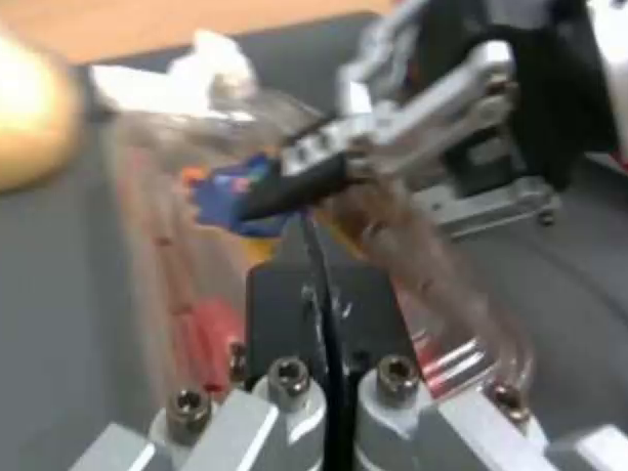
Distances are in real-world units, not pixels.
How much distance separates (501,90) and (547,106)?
21 mm

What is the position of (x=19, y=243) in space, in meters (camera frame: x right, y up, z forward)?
(-0.148, -0.003, 0.235)

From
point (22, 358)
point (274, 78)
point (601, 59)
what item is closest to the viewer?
point (601, 59)

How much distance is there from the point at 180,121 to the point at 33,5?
1.059 feet

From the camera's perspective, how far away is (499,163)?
172mm

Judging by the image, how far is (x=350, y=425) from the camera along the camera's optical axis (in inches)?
3.96

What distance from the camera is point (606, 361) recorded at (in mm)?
215

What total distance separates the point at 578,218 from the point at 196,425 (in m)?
0.261

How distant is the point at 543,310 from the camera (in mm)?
234

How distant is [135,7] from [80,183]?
29.9 cm

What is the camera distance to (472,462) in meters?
0.075

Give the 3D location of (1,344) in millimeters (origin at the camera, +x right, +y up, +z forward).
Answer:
(-128, -33, 191)

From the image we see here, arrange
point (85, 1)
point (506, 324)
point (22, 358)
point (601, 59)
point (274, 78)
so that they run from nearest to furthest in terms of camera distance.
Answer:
1. point (601, 59)
2. point (22, 358)
3. point (506, 324)
4. point (274, 78)
5. point (85, 1)

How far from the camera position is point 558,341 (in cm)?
22.1

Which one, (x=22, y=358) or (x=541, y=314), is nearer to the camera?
(x=22, y=358)

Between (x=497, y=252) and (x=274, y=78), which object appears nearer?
(x=497, y=252)

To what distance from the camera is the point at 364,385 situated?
0.096m

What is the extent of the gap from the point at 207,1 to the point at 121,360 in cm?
44.0

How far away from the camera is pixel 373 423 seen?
91 mm

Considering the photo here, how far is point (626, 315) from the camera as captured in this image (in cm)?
23.5

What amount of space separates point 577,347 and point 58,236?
244 mm

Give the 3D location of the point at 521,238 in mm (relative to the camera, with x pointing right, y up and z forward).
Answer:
(107, -1, 272)
